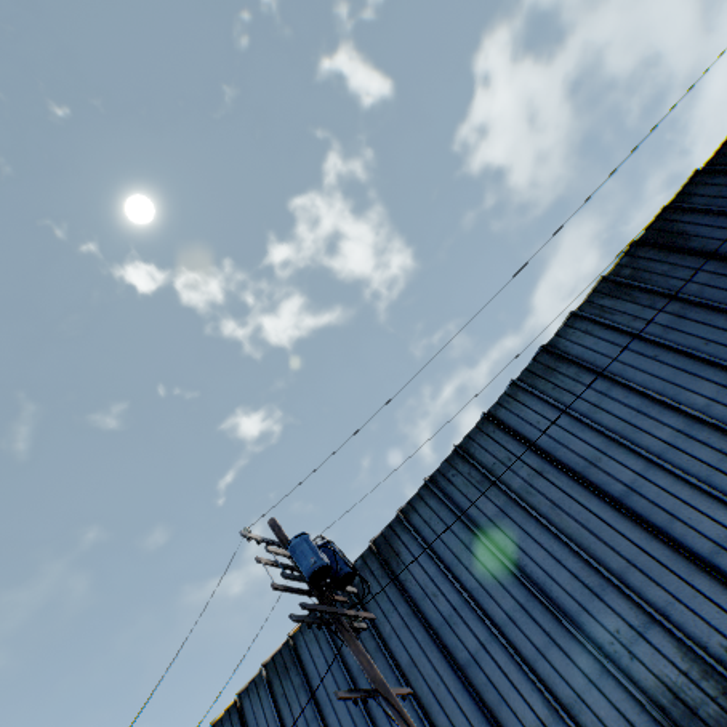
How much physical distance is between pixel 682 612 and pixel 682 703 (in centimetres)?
172

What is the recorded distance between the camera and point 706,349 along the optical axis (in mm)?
13623

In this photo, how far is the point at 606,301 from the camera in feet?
54.2

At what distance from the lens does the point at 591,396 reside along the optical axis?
588 inches

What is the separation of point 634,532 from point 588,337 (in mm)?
6260

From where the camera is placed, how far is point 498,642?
41.1 feet

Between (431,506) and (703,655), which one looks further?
(431,506)

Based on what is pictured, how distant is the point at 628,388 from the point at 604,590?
18.0 ft

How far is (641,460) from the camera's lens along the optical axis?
512 inches

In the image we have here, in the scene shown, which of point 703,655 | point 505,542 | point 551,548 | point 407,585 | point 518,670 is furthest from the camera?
point 407,585

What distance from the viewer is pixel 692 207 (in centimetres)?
1636

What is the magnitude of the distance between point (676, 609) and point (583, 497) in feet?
10.6

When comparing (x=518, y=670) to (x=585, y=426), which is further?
(x=585, y=426)

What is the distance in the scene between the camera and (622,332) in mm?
15513

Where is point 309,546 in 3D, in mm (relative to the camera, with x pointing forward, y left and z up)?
(9001, 980, -3342)

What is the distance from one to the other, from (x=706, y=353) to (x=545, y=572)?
694 cm

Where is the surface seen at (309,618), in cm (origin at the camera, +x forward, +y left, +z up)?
(827, 91, -431)

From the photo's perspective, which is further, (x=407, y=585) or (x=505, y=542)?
(x=407, y=585)

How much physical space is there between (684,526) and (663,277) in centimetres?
752

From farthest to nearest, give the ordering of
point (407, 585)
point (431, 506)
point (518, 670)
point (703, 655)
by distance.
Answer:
point (431, 506) > point (407, 585) > point (518, 670) > point (703, 655)

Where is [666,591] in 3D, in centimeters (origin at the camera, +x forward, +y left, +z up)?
(1105, -653, -496)

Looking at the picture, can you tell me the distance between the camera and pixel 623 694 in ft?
34.2

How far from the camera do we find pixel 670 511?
11.9m
